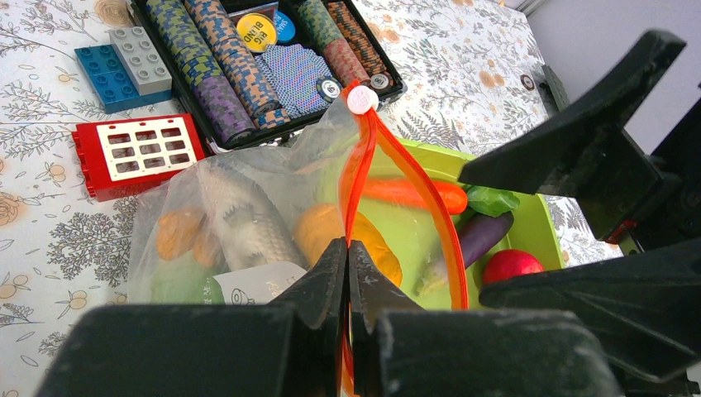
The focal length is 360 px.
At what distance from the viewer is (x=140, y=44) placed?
0.347 metres

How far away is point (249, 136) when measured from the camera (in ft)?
1.228

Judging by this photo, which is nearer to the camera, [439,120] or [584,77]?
[439,120]

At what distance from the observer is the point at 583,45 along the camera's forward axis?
0.804 m

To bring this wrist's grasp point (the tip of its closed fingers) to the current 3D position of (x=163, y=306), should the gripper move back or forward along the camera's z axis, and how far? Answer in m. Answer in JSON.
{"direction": "back", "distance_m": 0.115}

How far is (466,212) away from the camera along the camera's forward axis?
0.521 meters

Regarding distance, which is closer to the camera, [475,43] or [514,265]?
[514,265]

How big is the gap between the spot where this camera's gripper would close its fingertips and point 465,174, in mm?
113

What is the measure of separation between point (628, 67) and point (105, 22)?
1.553 ft

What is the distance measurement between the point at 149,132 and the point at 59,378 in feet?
1.166

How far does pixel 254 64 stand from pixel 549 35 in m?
0.805

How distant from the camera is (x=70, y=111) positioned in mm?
336

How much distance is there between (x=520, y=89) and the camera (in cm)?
74.7

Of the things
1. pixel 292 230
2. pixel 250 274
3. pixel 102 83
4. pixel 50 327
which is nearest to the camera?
pixel 250 274

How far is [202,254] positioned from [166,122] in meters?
0.174

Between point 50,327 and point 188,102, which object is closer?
point 50,327

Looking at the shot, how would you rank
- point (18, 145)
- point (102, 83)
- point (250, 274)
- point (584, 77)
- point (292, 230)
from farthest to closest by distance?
1. point (584, 77)
2. point (102, 83)
3. point (18, 145)
4. point (292, 230)
5. point (250, 274)

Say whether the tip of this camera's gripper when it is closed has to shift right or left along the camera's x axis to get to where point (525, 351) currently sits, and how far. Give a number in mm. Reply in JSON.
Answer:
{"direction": "right", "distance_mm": 18}

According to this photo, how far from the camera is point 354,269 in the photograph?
0.107 m

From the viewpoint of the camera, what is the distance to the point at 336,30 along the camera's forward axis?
1.568ft

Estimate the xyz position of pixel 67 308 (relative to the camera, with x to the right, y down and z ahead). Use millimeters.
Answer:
(-233, 87, 287)

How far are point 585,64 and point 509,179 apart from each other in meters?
0.785

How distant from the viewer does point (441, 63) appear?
644 mm

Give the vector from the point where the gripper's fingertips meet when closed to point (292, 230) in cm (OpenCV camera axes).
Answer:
(-4.0, 0.1, 10.4)

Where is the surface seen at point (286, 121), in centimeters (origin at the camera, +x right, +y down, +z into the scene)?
(-7.3, -9.0, 39.4)

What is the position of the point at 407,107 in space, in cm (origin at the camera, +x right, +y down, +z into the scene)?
(8.7, -14.9, 56.1)

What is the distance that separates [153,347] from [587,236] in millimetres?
797
